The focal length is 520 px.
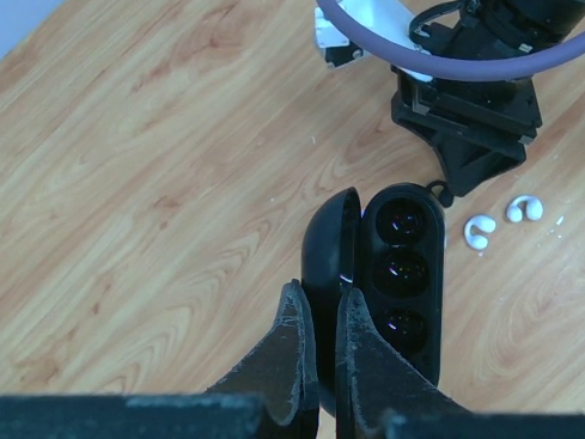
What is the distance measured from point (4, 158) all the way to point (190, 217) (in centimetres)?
20.5

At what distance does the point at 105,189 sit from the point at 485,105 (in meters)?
0.349

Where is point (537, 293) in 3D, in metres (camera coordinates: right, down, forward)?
(0.199, 0.060, 0.402)

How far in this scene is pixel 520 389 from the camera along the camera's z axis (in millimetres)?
392

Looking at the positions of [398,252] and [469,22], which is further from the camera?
[469,22]

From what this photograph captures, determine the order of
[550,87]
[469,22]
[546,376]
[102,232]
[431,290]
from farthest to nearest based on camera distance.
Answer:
1. [102,232]
2. [550,87]
3. [546,376]
4. [469,22]
5. [431,290]

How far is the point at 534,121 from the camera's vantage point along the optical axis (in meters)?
0.329

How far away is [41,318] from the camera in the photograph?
489mm

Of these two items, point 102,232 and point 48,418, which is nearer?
point 48,418

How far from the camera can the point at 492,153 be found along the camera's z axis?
36.2 centimetres

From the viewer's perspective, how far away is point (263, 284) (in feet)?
1.482

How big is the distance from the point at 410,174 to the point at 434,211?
307 mm

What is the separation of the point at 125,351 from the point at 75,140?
0.207 m

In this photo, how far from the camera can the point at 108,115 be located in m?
0.513

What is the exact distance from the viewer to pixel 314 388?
78 mm

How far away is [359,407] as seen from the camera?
0.219 feet

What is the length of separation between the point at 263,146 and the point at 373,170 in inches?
4.03

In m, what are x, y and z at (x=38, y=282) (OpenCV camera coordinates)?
(-0.234, 0.059, 0.496)

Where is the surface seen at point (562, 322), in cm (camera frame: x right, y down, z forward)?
(21.6, 8.2, 39.4)

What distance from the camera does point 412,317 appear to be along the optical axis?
14.2cm

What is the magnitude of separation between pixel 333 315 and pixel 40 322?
44.9 centimetres

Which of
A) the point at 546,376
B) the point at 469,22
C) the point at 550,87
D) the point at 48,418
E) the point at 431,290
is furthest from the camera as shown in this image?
the point at 550,87

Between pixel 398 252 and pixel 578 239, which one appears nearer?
pixel 398 252
